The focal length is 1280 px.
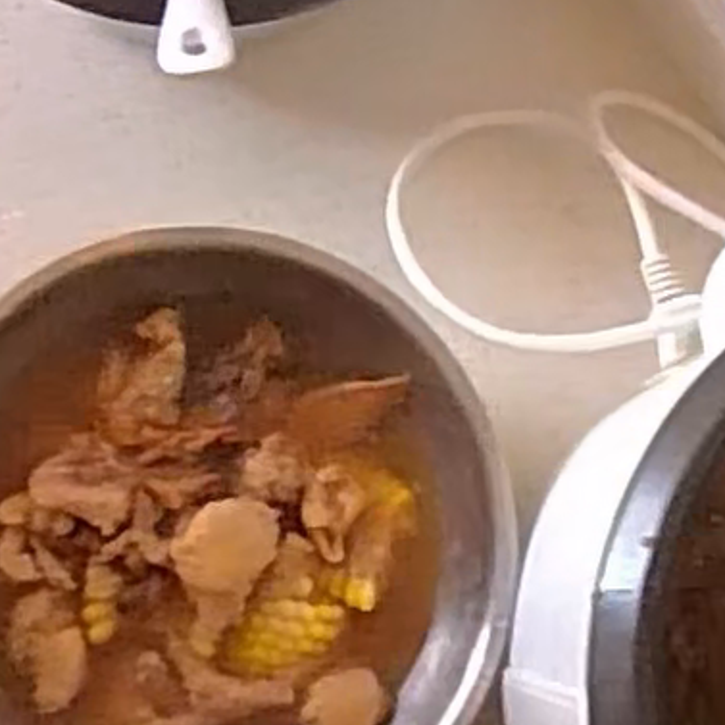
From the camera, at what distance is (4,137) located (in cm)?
55.7

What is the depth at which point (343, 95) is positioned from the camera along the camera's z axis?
578 mm

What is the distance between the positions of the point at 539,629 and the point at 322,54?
0.28 m

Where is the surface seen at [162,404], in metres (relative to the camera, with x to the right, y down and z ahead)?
(-0.077, 0.016, 0.498)

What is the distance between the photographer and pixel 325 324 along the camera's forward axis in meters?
0.52

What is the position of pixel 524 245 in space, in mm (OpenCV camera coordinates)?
(71, -52, 571)

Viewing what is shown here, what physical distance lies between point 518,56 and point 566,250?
0.305ft

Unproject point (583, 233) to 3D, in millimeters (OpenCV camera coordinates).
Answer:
(98, -57, 571)

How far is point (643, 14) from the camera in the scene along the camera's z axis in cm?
57.3

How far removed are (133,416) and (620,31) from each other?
0.918 feet

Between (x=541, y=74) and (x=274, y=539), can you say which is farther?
(x=541, y=74)

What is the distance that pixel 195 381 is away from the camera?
1.644ft

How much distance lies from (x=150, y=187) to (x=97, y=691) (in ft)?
0.69

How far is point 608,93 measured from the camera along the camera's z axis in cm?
56.3

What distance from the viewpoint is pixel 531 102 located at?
1.856 feet

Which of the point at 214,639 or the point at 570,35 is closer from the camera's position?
the point at 214,639

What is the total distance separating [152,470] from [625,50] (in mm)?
280

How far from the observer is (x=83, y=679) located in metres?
0.48

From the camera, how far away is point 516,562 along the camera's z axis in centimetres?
47.2

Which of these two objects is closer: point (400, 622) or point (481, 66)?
point (400, 622)

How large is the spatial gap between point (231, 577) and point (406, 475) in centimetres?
8.6
